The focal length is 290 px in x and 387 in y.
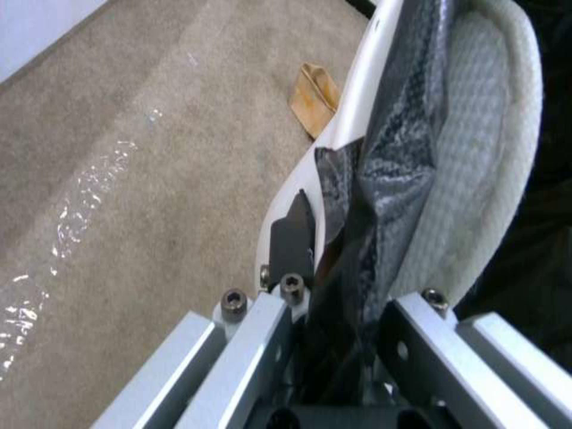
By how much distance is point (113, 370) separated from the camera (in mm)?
362

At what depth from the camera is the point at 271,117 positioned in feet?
2.309

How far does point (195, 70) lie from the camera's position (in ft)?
2.156

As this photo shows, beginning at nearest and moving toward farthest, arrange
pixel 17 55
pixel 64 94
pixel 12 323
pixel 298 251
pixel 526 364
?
pixel 526 364, pixel 298 251, pixel 12 323, pixel 17 55, pixel 64 94

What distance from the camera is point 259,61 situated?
782 mm

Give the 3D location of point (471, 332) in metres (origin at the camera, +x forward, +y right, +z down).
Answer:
(0.082, 0.053, 0.025)

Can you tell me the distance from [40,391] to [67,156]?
0.849 ft

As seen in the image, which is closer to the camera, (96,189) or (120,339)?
(120,339)

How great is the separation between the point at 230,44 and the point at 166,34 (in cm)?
15.9

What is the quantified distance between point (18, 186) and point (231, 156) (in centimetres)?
33.4

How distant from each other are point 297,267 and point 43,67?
607mm

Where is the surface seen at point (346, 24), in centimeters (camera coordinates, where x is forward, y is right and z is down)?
(113.4, 23.6, -56.1)

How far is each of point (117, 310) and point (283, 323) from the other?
0.388m

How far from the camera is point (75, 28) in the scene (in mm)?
546

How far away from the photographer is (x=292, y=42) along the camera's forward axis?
90.0cm

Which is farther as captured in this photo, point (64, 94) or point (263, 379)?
point (64, 94)

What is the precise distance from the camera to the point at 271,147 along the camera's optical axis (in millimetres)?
659

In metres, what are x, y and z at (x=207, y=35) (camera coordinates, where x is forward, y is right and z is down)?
(0.730, -0.202, -0.340)

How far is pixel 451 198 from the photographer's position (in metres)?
0.116

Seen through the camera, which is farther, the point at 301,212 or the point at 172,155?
the point at 172,155

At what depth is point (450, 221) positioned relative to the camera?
0.118m

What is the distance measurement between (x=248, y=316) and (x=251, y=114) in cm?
63.1

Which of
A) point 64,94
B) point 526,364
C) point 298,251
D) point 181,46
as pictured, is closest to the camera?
point 526,364
